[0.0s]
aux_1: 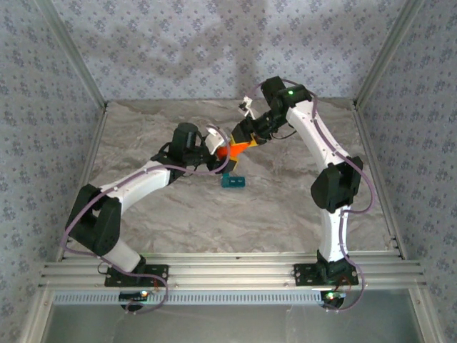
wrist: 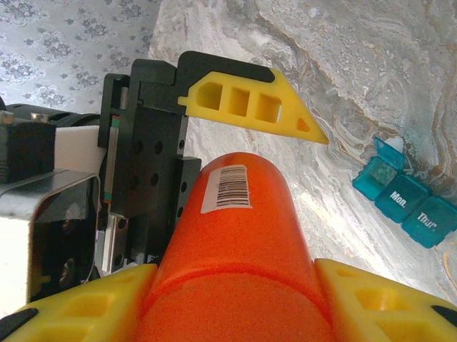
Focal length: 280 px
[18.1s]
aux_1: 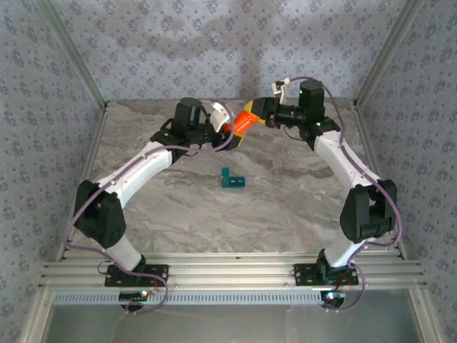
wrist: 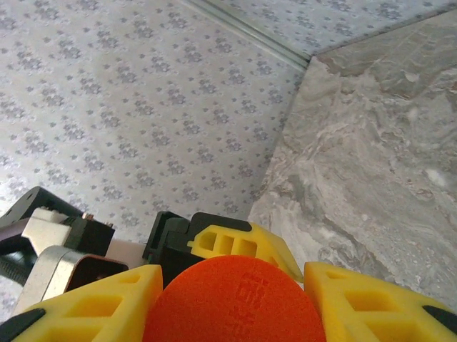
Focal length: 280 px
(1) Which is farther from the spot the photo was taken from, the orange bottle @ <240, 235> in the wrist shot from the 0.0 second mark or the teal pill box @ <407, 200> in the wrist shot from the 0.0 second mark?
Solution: teal pill box
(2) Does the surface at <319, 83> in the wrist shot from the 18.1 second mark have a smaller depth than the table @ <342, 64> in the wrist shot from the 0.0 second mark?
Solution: nope
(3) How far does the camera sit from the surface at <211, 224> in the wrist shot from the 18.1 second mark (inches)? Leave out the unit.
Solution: 6.6
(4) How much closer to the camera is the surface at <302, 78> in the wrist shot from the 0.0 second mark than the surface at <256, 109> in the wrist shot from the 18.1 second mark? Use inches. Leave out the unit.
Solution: 18.0
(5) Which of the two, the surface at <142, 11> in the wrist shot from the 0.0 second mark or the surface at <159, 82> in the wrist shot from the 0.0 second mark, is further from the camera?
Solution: surface at <142, 11> in the wrist shot from the 0.0 second mark
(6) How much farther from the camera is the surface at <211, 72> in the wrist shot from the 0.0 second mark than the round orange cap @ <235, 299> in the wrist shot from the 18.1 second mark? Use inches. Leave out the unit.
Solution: 1.5
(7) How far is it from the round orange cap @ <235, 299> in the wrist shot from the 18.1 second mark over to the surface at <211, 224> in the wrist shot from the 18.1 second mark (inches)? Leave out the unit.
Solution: 3.7
